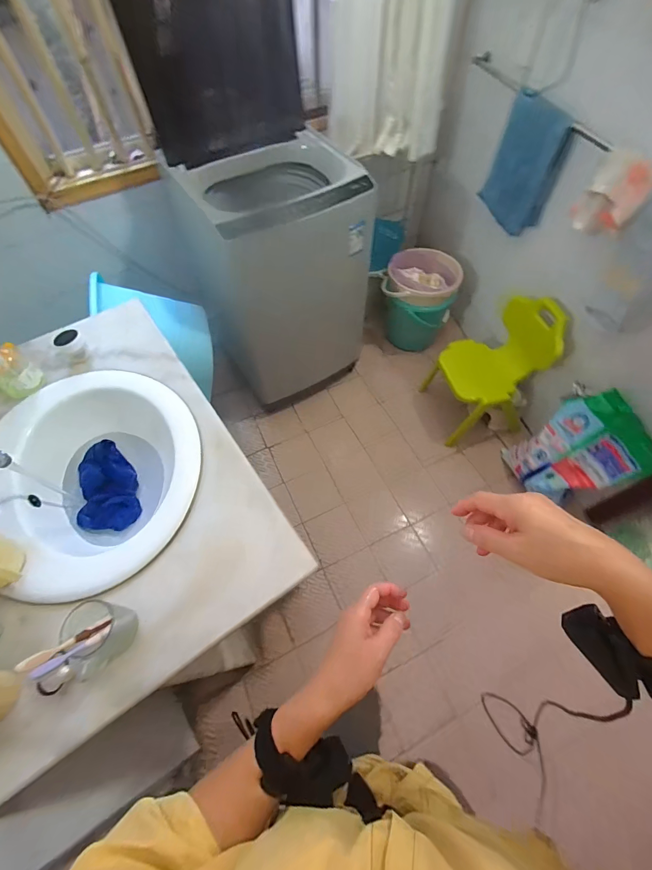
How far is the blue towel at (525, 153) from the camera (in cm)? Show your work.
Edge pixels: (550, 101), (502, 228)
Real size ≈ 50.5 cm
Size in pixels = √((550 − 502)² + (228 − 101)²) = 136 px
Focal length ≈ 350 px
Distance = focal length × real size / size in pixels = 350 × 50.5 / 136 = 130.0 cm
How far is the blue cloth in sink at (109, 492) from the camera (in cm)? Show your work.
Edge pixels: (108, 439), (108, 532)
Real size ≈ 20.9 cm
Size in pixels = 532 − 439 = 93 px
Distance = focal length × real size / size in pixels = 350 × 20.9 / 93 = 78.7 cm
